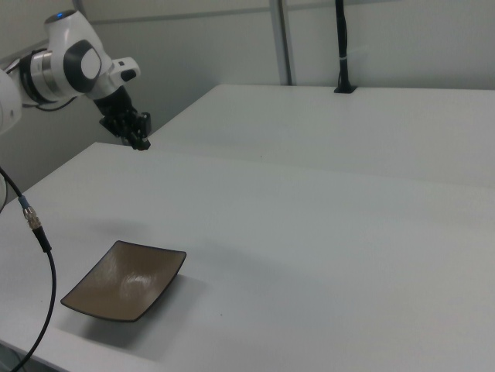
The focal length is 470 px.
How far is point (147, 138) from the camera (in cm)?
115.1
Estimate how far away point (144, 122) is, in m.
1.086
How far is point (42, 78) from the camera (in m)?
0.889
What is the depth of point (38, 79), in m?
0.891
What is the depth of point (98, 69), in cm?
93.8
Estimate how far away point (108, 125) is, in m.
1.138
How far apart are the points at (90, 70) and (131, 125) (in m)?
0.214
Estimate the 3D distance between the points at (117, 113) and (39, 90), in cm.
19.2
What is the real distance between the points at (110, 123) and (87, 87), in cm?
22.6
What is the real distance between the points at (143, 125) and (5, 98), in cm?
42.5
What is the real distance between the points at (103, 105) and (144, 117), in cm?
9.4
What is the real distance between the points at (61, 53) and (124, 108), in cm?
20.9
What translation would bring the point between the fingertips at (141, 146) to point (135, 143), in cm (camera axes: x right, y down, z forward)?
-1.6, -0.8, 0.3
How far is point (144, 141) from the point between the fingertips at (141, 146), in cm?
3.5
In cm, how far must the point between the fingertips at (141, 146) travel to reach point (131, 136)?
3.8
